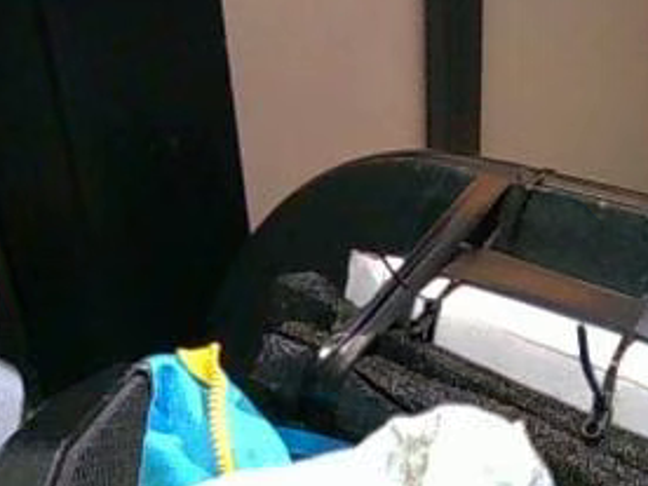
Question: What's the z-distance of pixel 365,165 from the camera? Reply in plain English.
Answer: Approximately 47.2 cm.

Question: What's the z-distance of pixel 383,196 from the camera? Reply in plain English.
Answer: Approximately 45.8 cm.

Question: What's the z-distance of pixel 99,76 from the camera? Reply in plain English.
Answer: Approximately 46.2 cm.

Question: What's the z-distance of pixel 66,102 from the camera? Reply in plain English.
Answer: Approximately 45.9 cm.

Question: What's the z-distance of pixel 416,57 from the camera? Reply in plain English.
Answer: Approximately 91.7 cm.

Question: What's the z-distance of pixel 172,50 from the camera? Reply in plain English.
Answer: Approximately 47.6 cm.

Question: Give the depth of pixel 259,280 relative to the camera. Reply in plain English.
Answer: Roughly 50.5 cm.

